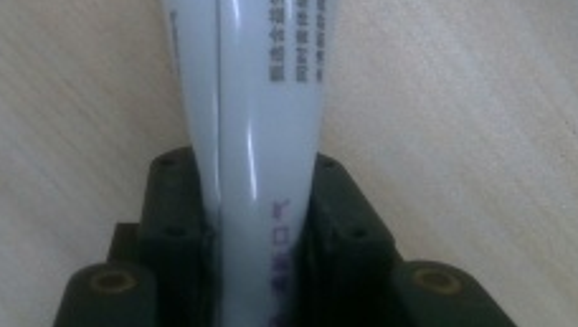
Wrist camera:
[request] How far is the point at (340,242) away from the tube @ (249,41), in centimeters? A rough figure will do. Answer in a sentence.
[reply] From the point at (340,242) to the tube @ (249,41) it is 3 centimeters.
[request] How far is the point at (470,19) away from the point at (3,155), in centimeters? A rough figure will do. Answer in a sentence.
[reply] From the point at (470,19) to the point at (3,155) it is 10 centimeters.
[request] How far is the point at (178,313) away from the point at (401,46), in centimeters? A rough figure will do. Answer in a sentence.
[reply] From the point at (178,313) to the point at (401,46) it is 7 centimeters.
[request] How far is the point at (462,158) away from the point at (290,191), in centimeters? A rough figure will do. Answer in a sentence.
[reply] From the point at (462,158) to the point at (290,191) it is 6 centimeters.
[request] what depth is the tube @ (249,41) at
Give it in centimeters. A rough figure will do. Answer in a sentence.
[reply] In camera coordinates, the tube @ (249,41) has a depth of 7 centimeters.
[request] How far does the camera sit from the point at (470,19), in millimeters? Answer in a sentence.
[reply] The camera sees the point at (470,19) at a depth of 116 millimeters.
